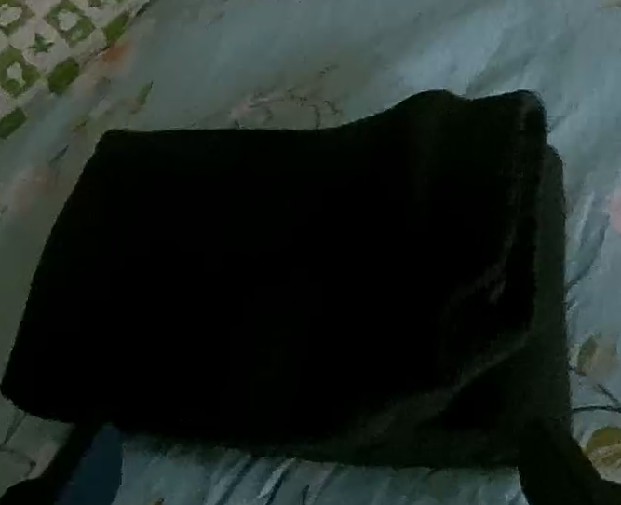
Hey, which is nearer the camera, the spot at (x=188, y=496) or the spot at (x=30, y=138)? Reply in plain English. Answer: The spot at (x=188, y=496).
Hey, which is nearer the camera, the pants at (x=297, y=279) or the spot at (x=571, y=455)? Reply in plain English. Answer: The spot at (x=571, y=455).
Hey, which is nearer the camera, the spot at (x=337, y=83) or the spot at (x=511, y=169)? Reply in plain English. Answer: The spot at (x=511, y=169).
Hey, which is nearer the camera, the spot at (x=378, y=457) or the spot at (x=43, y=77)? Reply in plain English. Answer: The spot at (x=378, y=457).
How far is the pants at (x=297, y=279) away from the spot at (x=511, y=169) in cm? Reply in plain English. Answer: I'd say 8.3 cm.
